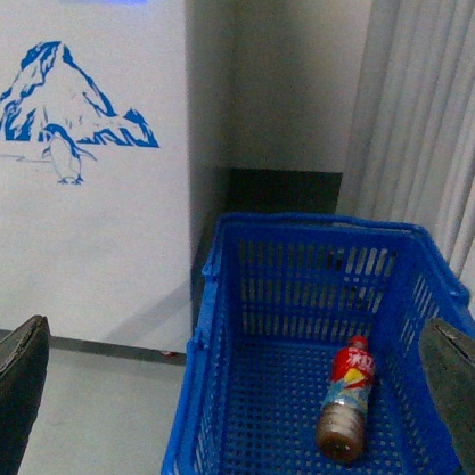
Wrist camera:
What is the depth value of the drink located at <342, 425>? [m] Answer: 0.611 meters
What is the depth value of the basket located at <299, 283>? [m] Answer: 0.732 meters
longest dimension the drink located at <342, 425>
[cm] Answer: 19.4 centimeters
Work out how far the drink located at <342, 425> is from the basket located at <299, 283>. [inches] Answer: 8.6 inches
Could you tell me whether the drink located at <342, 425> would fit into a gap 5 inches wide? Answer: yes
